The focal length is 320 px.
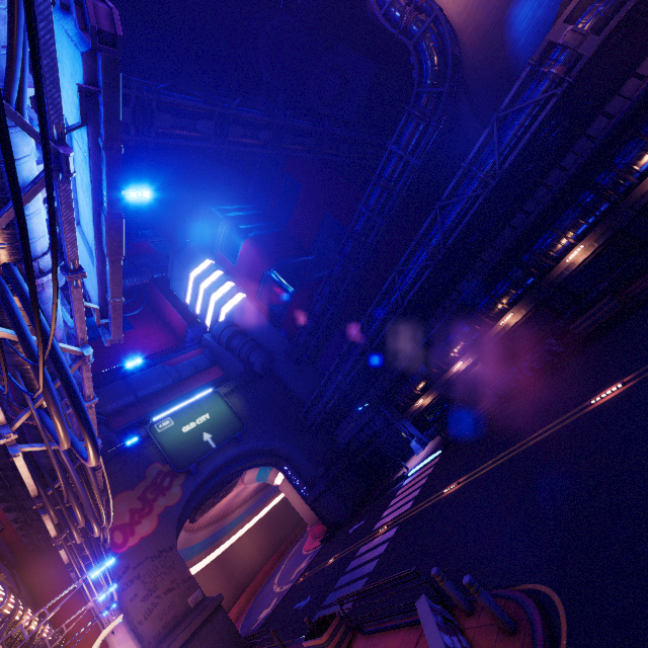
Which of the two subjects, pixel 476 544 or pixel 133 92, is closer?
pixel 476 544

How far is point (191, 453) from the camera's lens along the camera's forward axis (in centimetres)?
2938

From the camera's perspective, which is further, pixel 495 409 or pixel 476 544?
pixel 495 409

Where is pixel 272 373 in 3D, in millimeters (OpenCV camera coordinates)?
(-6332, 6081, 40125)

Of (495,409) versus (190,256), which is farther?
(190,256)

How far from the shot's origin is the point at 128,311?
167 feet

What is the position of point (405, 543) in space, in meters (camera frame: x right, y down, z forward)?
(3.68, 9.89, 14.62)

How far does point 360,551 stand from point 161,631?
14.7m

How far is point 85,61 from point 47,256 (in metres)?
3.60

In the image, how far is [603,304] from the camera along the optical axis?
14906 mm

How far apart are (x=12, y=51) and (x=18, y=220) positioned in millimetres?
4150

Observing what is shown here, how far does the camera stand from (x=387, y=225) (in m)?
28.2

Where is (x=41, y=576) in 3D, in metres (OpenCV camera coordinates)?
(-19.67, 17.56, 22.52)

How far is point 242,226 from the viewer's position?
43719 millimetres

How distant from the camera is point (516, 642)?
578cm

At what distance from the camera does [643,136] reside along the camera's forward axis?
15.0 meters

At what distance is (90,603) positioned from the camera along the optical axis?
552 inches

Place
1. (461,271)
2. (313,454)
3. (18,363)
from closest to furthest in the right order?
1. (18,363)
2. (461,271)
3. (313,454)

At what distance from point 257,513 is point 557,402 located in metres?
64.9

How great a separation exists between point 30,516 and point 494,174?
3491 centimetres

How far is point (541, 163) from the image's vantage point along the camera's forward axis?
17.5m

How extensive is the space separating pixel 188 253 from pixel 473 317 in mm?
39599

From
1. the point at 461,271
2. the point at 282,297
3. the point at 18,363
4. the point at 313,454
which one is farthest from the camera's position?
the point at 282,297
